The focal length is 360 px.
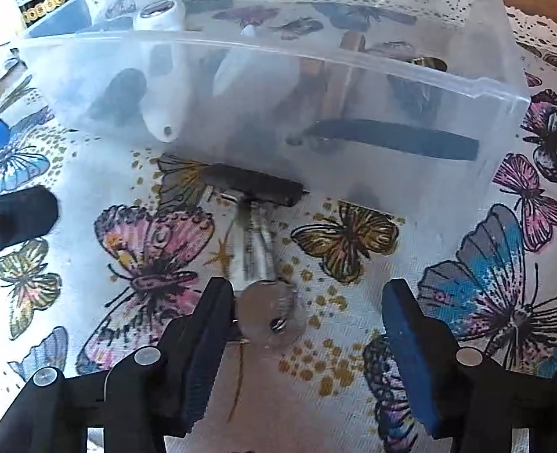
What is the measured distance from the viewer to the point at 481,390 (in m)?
0.061

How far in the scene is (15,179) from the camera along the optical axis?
18.6cm

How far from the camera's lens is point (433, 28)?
9.17 inches

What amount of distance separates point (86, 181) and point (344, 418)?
16.8 cm

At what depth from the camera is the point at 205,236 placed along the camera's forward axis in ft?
0.485

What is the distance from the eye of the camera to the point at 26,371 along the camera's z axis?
0.384 ft

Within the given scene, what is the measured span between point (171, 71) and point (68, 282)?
10.2cm

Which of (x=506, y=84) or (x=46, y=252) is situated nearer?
(x=506, y=84)

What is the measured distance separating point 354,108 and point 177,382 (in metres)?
0.091

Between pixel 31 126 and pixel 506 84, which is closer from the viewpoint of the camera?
pixel 506 84

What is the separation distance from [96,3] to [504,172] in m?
0.277

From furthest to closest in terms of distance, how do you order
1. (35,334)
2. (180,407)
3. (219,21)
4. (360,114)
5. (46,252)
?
1. (219,21)
2. (46,252)
3. (35,334)
4. (360,114)
5. (180,407)

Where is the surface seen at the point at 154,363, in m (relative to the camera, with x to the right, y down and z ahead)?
(-0.029, 0.032, 0.076)

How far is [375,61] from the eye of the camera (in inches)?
3.49

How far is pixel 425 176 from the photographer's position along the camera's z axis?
116 mm

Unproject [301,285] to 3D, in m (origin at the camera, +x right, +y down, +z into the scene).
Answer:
(0.008, 0.022, 0.132)

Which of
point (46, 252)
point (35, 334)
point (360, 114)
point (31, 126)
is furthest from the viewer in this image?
point (31, 126)

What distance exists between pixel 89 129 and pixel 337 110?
164mm

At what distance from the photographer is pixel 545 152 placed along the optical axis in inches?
6.06

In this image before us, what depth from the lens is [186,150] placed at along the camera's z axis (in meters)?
0.169

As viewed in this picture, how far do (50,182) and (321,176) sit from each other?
157mm

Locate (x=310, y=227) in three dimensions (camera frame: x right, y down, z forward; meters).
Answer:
(0.013, 0.001, 0.145)
